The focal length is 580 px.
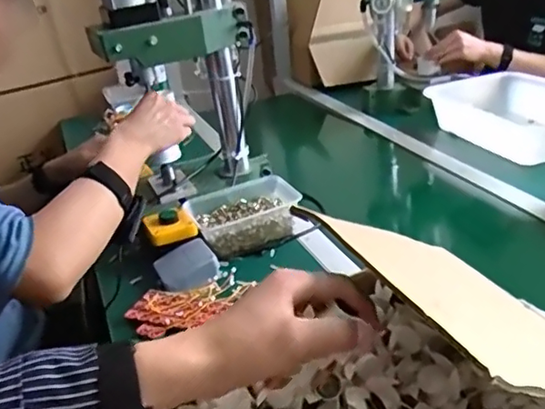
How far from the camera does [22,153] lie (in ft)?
5.61

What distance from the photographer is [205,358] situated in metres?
0.38

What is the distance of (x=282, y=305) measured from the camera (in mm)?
410

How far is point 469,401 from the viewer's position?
48.2 cm

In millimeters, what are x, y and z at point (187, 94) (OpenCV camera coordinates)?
(-260, -339, 1778)

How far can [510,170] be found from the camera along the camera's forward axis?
1237mm

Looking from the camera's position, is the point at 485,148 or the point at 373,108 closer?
the point at 485,148

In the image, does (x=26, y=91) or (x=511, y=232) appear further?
(x=511, y=232)

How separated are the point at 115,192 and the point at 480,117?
2.939 feet

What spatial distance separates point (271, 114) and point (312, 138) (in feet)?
0.65

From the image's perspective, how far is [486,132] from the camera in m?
1.28

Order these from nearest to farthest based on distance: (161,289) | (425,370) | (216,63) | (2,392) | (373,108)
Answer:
(2,392), (425,370), (161,289), (216,63), (373,108)

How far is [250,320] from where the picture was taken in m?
0.39

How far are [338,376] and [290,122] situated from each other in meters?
1.55

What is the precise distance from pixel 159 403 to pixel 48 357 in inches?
3.02

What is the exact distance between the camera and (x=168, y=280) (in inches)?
32.83

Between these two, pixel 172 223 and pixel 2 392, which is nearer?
pixel 2 392

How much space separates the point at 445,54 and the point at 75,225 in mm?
1077

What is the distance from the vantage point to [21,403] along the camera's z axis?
0.35 meters

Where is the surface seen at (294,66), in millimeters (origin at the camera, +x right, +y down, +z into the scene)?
(72, -443, 1852)

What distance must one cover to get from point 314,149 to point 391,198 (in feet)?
1.58

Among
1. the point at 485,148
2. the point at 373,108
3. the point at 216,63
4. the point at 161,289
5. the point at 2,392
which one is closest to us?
the point at 2,392

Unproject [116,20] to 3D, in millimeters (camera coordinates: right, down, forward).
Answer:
(-235, -277, 878)
